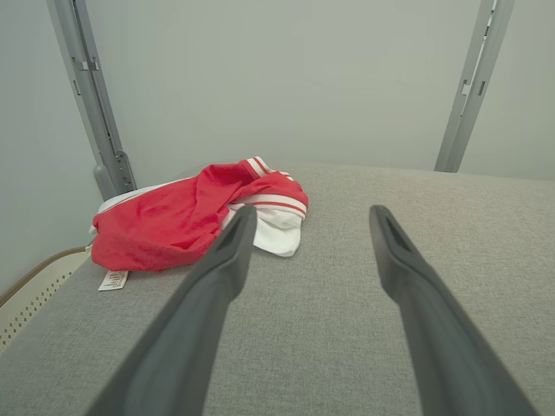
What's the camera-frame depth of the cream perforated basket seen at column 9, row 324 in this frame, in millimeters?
~534 millimeters
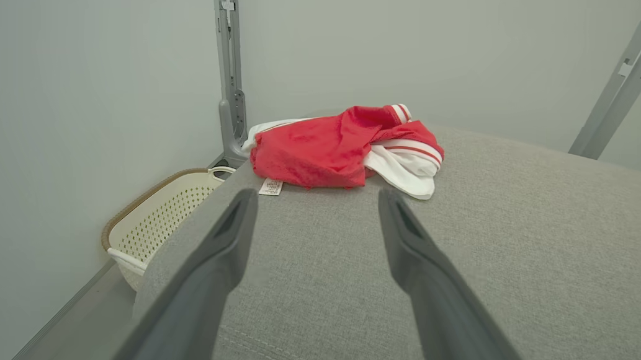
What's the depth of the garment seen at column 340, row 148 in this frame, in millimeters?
~375 millimeters
